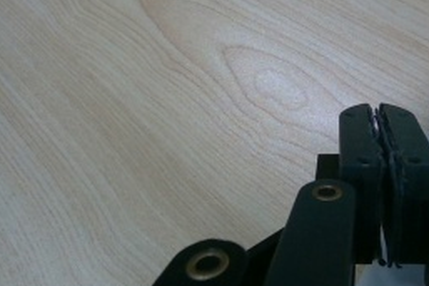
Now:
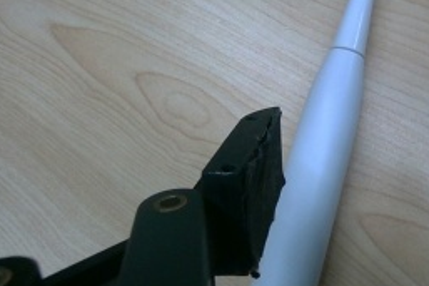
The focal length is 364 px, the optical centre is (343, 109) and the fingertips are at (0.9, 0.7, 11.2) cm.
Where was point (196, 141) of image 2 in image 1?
[287, 126]
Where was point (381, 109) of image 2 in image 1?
out of view
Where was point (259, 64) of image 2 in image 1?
[370, 42]
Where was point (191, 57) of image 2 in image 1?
[289, 32]
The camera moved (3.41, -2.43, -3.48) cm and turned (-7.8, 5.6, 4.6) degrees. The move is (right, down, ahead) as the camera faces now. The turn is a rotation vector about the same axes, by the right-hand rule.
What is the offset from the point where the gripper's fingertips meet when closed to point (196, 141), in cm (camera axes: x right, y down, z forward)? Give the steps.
Match in image 1: (287, 126)
Lens distortion: small
With the camera's turn undone = (287, 126) rotated by (7.8, -5.6, -4.6) degrees = (249, 82)
Disparity in y = 82 - 141 = -59 px
Pixels from centre = 82 - 109 = -27 px
Depth = (focal length * move down - pixels from centre * move ahead) / disparity = (364 * (-2.43) - (-27) * (-3.48)) / (-59) = (-884.52 - 93.96) / (-59) = -978.48 / (-59) = 16.6 cm
Right of the camera = (x - centre x) * depth / focal length = (196 - 343) * 16.6 / 364 = -6.7 cm
Down from the camera = (y - centre y) * depth / focal length = (141 - 109) * 16.6 / 364 = 1.5 cm
Offset = (right, down, depth) - fingertips = (-6.7, 1.5, 16.6) - (0.9, 0.7, 11.2) = (-7.6, 0.8, 5.4) cm
If I closed now, would that point be between the fingertips? no
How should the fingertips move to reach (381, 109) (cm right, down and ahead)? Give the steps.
Match in image 1: out of view, so can't triangulate
Depth ~ 16.6 cm
Right of the camera = (x - centre x) * depth / focal length = (381 - 343) * 16.6 / 364 = 1.7 cm
Down from the camera = (y - centre y) * depth / focal length = (109 - 109) * 16.6 / 364 = 0.0 cm
Offset = (right, down, depth) - fingertips = (1.7, 0.0, 16.6) - (0.9, 0.7, 11.2) = (0.8, -0.7, 5.4) cm
If I closed now, would that point be between the fingertips? no
